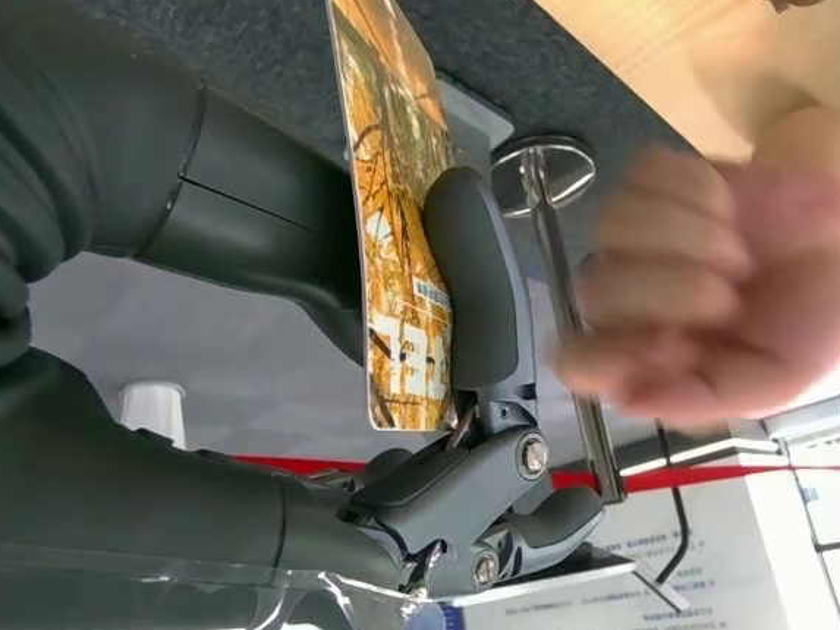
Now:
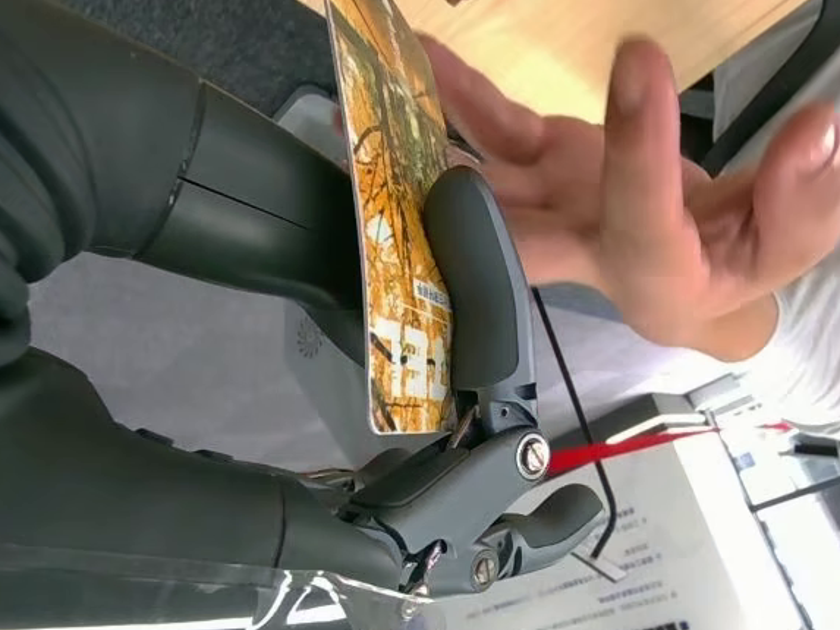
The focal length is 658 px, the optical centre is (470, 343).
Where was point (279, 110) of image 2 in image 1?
hidden
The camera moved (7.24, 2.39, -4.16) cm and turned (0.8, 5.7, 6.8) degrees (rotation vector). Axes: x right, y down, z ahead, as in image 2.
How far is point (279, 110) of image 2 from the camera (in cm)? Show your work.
Same point in image 1: hidden, so can't triangulate
Estimated depth ≈ 164.3 cm
